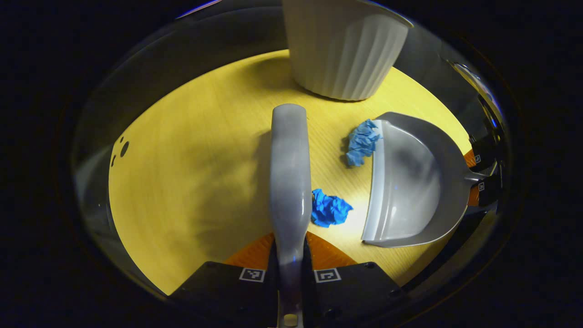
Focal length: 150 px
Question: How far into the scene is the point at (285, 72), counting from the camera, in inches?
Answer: about 10.3 in

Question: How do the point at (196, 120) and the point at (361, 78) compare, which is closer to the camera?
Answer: the point at (361, 78)

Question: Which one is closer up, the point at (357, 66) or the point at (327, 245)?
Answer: the point at (327, 245)

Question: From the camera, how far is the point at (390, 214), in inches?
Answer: about 6.2 in

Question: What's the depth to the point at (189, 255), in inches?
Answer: about 5.4 in

